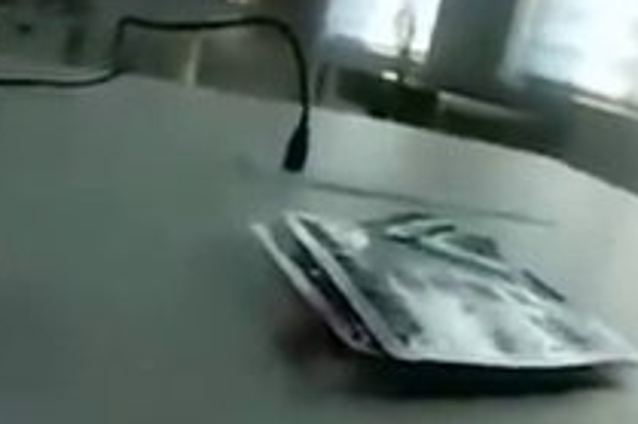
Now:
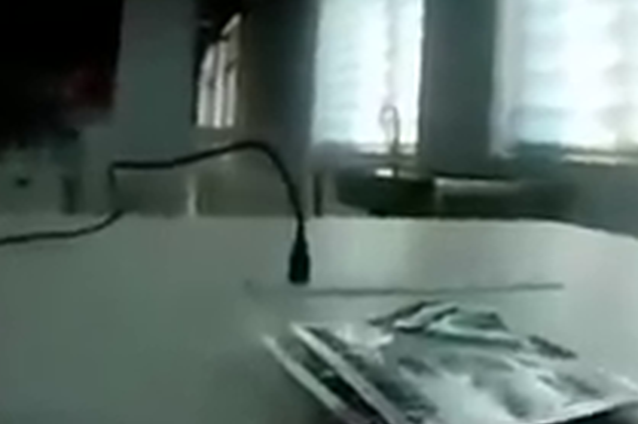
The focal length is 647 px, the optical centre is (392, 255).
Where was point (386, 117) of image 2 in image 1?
[401, 21]
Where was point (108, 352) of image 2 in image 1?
[91, 213]
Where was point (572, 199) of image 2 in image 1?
[572, 140]
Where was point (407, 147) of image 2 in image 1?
[417, 55]
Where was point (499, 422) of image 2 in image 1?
[485, 355]
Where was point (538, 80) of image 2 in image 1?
[562, 17]
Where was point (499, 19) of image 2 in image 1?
out of view
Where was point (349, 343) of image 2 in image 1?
[340, 242]
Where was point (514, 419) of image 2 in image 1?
[500, 354]
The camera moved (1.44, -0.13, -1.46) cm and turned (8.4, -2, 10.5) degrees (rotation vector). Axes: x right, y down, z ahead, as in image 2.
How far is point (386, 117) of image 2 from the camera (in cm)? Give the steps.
Same point in image 1: (401, 21)
Lens distortion: too large to triangulate
Estimated depth ≈ 324.1 cm
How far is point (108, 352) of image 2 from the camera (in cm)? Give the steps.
Same point in image 1: (91, 213)
Lens distortion: too large to triangulate
Estimated depth ≈ 38.0 cm
